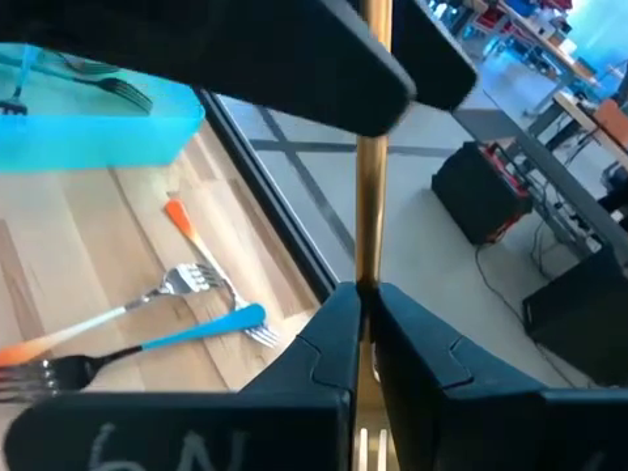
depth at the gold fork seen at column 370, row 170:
0.09 m
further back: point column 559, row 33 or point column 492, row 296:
point column 559, row 33
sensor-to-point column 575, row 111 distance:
2.31 m
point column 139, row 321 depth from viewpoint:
0.33 m
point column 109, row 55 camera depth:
0.08 m
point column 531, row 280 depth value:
2.55 m
